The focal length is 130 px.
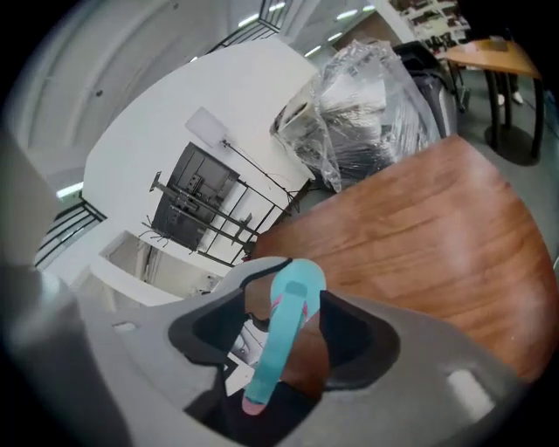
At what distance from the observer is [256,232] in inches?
61.86

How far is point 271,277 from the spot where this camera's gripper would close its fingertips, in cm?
43.1

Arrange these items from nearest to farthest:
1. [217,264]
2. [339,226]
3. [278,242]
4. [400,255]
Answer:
[400,255], [339,226], [278,242], [217,264]

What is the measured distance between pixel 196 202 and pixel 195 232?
0.38 meters

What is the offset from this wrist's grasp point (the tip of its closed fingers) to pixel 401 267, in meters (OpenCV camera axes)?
(0.245, 0.034, 0.096)

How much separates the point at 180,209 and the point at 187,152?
2.020 ft

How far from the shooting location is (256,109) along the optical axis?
1.25 m

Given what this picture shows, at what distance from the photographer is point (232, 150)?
1320 mm

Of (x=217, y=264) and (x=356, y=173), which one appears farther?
(x=217, y=264)

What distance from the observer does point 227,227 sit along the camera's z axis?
164.9 centimetres

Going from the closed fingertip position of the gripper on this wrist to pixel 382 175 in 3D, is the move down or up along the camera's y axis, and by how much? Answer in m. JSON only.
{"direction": "up", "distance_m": 0.199}

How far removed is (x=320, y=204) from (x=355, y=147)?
0.27m

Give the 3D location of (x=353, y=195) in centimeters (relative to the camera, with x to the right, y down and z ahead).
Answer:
(23.0, -9.0, 38.9)

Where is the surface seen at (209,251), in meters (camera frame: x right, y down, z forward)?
(-1.034, 0.387, 1.730)

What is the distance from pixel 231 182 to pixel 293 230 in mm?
1134

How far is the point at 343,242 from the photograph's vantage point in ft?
1.12

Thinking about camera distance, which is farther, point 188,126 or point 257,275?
point 188,126

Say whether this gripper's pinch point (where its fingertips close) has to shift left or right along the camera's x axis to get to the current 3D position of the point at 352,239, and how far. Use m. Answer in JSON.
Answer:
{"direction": "right", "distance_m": 0.195}

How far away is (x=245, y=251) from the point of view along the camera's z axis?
190.7 centimetres

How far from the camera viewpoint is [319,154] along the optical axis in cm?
56.3

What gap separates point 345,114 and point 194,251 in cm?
182.1

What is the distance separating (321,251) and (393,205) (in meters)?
0.23

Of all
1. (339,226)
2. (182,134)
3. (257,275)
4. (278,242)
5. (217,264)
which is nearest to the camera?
(257,275)

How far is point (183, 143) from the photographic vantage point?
112.9 cm

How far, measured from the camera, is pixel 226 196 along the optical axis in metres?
1.41

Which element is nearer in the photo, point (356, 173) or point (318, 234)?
point (318, 234)

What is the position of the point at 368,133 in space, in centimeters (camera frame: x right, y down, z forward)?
(30.0, -31.6, 35.6)
